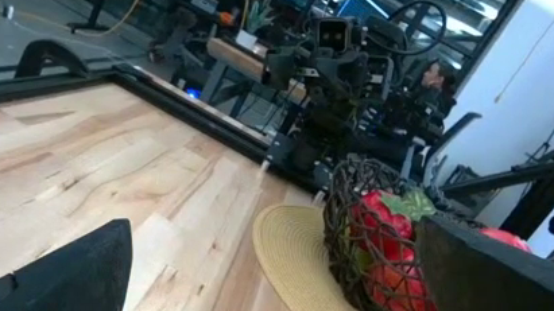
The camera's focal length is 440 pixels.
* **farthest of the spot at pixel (175, 132) and the spot at pixel (31, 93):** spot at pixel (175, 132)
* **measured depth of the spot at pixel (193, 244) (centimetres):** 43.7
* **farther from camera (the spot at pixel (158, 186) vs the spot at pixel (287, 123)):** spot at pixel (287, 123)
* **farthest of the spot at pixel (38, 143) and the spot at pixel (298, 125):** spot at pixel (298, 125)
